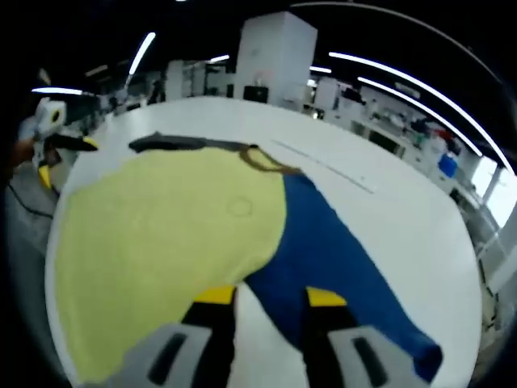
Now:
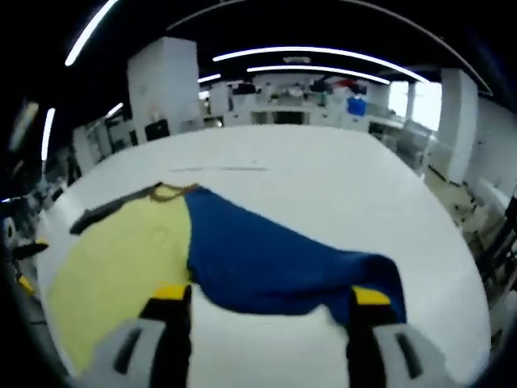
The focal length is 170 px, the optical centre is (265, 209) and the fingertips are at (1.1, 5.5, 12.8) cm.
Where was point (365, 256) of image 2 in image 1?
[430, 344]
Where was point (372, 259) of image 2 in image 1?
[433, 349]
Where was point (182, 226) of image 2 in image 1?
[274, 211]
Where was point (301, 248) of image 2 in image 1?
[382, 299]
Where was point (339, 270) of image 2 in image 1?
[405, 345]
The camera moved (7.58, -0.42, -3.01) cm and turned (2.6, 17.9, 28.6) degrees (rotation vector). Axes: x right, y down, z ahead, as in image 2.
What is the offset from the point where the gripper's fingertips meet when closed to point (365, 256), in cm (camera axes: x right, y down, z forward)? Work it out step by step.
Same point in image 1: (430, 344)
Lens distortion: too large to triangulate
Depth ≈ 14.8 cm
Right of the camera ≈ 10.2 cm
Down from the camera ≈ 4.9 cm
From the fingertips = (right, down, depth) − fingertips = (10.2, 4.9, 14.8) − (1.1, 5.5, 12.8) = (9.1, -0.6, 2.0) cm
Would the fingertips close on that exact spot? no
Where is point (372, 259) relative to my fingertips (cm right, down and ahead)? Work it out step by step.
Same point in image 1: (433, 349)
Lens distortion: too large to triangulate
Depth ≈ 14.3 cm
Right of the camera ≈ 10.9 cm
Down from the camera ≈ 5.1 cm
From the fingertips = (right, down, depth) − fingertips = (10.9, 5.1, 14.3) − (1.1, 5.5, 12.8) = (9.8, -0.4, 1.5) cm
Would the fingertips close on that exact spot? no
